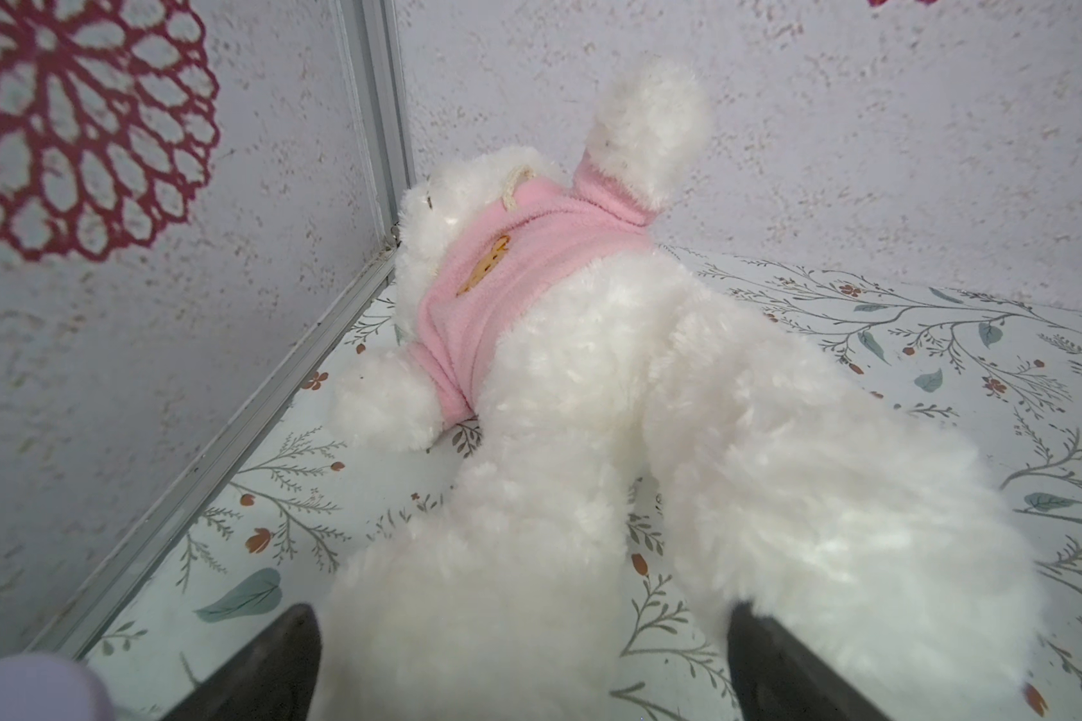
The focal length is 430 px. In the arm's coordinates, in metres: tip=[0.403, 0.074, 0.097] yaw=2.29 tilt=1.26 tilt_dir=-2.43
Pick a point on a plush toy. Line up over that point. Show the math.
Plush toy: at (836, 514)
Going straight down, the gripper lands at: (530, 713)
Gap right in the picture ≈ 0.061 m
Gap up in the picture ≈ 0.010 m
Picture right, in the arm's axes = (cos(yaw), sin(yaw)) = (cos(2.29), sin(2.29)) = (-0.659, 0.752)
Picture up, in the arm's axes = (-sin(yaw), cos(yaw)) = (-0.752, -0.659)
Move = gap right × picture right + gap up × picture up = 0.061 × (-0.659, 0.752) + 0.010 × (-0.752, -0.659) = (-0.048, 0.039) m
New position = tip + move = (0.403, 0.074) + (-0.048, 0.039) = (0.355, 0.113) m
Length of the move = √((-0.048)² + 0.039²) = 0.062 m
Already lined up (within 0.02 m)? 0.062 ≥ 0.02, so no
